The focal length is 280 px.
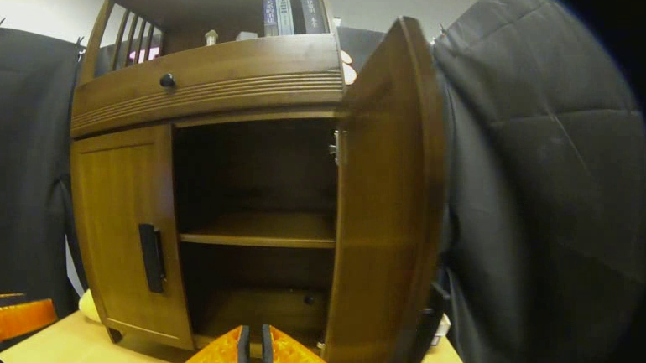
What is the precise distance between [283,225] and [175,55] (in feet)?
1.41

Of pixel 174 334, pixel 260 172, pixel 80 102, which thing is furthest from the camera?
pixel 260 172

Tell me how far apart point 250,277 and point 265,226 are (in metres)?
0.37

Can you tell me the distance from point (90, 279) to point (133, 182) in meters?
0.32

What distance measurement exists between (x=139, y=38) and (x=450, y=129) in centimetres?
125.3

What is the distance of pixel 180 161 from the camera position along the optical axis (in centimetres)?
42.4

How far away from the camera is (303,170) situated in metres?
0.73

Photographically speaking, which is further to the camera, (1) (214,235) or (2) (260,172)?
(2) (260,172)

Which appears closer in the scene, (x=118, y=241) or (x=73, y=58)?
(x=118, y=241)

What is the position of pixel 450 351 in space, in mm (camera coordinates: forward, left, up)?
(567, -413, -516)

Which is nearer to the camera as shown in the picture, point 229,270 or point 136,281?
point 136,281

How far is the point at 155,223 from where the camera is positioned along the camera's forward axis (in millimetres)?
400

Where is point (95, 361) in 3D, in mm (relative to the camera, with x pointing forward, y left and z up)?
(335, 546, -512)

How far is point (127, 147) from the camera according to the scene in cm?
38.4

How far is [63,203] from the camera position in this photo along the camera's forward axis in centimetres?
68.7

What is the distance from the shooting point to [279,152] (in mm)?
731

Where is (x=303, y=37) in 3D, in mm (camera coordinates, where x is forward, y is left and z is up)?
(392, 15, 276)

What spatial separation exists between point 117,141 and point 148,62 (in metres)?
0.18

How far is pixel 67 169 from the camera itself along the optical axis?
72.0 centimetres

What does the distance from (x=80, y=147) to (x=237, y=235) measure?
1.291ft

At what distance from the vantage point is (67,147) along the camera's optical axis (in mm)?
727

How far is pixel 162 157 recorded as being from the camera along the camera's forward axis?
1.281ft

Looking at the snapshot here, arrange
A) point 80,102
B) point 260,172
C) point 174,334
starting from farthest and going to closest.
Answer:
point 260,172 → point 174,334 → point 80,102
